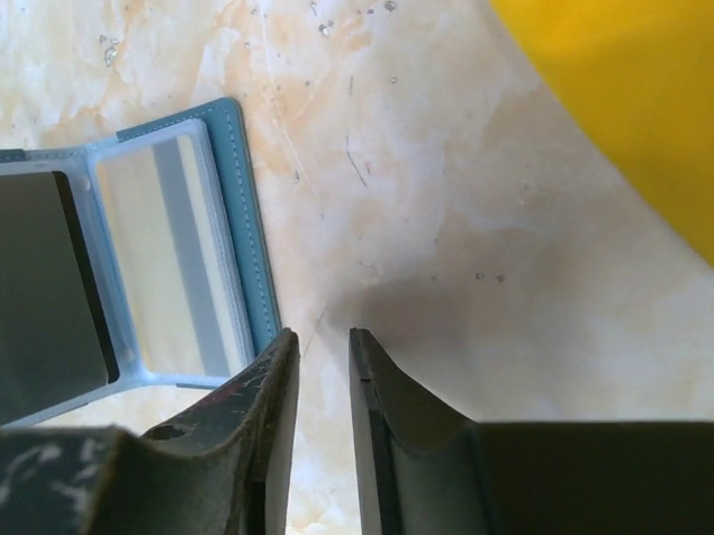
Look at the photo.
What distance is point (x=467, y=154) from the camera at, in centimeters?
12.4 centimeters
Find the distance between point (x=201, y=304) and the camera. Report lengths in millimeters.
173 millimeters
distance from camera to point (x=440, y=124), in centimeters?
12.6 centimeters
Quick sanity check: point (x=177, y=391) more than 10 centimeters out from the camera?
yes
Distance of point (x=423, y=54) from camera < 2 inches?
no
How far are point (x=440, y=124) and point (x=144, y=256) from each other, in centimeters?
12.2 centimeters
